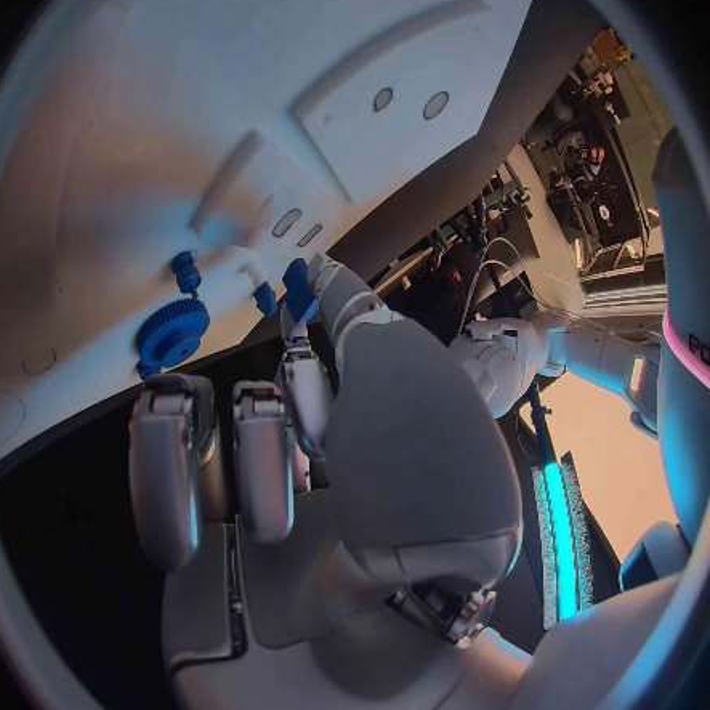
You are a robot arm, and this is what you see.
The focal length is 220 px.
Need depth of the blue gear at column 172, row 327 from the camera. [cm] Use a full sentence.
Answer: Looking through the camera, the blue gear at column 172, row 327 is about 12.0 centimeters away.
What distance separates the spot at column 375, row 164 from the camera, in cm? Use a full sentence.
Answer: In this image, the depth of the spot at column 375, row 164 is roughly 13.5 centimeters.
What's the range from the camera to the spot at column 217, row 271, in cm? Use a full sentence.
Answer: The estimated depth of the spot at column 217, row 271 from the camera is 13.2 centimeters.
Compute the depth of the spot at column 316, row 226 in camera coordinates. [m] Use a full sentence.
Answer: Looking through the camera, the spot at column 316, row 226 is about 0.162 meters away.
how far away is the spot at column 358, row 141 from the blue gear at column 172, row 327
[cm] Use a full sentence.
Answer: A string stretched from the blue gear at column 172, row 327 to the spot at column 358, row 141 would measure 15.7 centimeters.
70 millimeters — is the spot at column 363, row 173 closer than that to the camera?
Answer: No.
